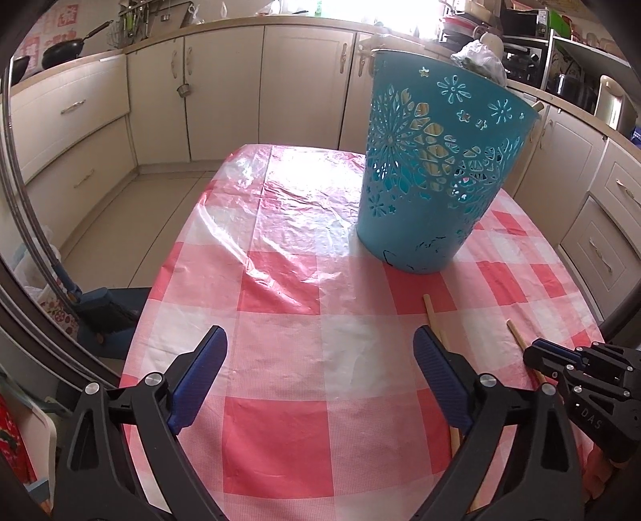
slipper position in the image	Slipper not visible
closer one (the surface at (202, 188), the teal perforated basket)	The teal perforated basket
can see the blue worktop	NO
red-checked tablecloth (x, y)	(288, 368)
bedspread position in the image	Not in frame
